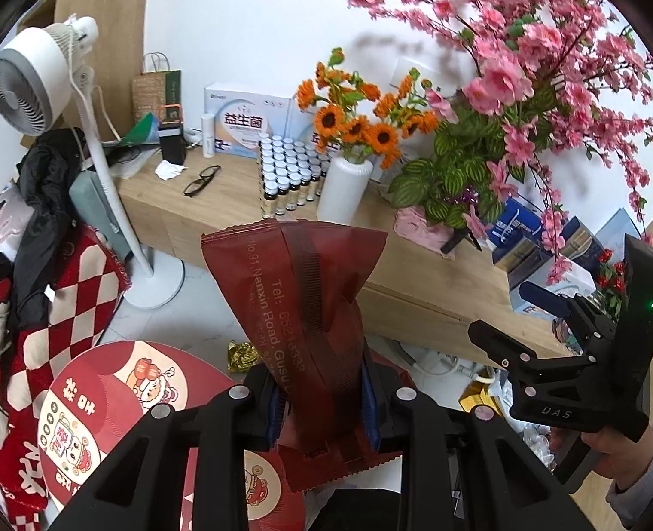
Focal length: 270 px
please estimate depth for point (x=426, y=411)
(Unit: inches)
roughly 2.6 in
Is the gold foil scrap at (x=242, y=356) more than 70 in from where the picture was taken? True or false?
false
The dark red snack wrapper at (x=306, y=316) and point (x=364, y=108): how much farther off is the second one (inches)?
roughly 21.7 in
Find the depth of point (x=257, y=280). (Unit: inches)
roughly 3.1 in
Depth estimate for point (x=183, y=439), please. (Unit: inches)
roughly 2.3 in
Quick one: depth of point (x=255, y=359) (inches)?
roughly 33.9 in
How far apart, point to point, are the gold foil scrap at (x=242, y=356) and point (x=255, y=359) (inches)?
roughly 1.8 in
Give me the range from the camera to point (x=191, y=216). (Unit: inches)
roughly 24.1 in
